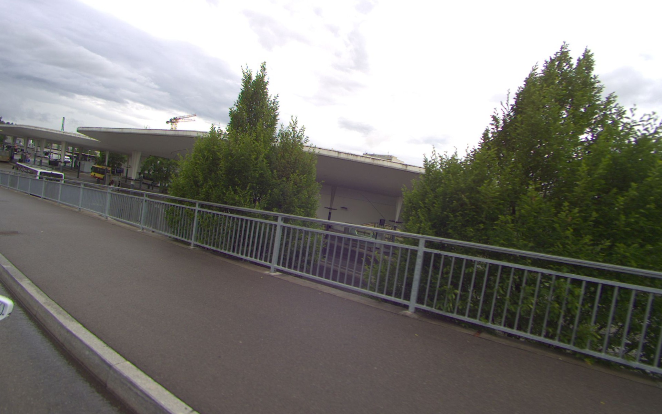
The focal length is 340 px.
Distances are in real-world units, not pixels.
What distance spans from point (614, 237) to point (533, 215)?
2.56 feet

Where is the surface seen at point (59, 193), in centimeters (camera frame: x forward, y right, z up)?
(1339, -1073, 85)

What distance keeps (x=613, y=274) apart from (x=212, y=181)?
264 inches

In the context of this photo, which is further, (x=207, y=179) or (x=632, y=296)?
(x=207, y=179)

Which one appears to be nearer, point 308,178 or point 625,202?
point 625,202

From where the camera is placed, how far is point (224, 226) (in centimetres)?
673

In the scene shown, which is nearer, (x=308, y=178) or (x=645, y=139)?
(x=645, y=139)

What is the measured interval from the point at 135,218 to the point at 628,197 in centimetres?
1012

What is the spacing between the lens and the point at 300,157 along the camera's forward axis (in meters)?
7.46

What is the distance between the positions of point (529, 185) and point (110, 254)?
22.4ft

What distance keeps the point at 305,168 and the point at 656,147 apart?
5.80 m

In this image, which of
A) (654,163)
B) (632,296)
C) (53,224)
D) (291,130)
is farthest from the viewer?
(53,224)

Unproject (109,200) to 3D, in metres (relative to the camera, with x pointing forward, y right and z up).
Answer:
(10.31, -6.77, 0.45)

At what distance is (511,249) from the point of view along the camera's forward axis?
13.0 feet

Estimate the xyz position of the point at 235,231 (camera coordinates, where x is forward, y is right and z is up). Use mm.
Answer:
(6500, -1856, -274)

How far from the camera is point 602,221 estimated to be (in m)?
3.72

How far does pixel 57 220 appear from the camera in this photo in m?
9.26

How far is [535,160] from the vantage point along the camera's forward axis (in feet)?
14.2

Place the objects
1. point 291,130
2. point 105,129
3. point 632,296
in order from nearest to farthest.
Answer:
1. point 632,296
2. point 291,130
3. point 105,129

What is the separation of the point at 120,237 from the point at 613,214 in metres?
8.81

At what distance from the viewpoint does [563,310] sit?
3.56 m

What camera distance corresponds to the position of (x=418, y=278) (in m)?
4.34

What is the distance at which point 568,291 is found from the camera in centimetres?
357
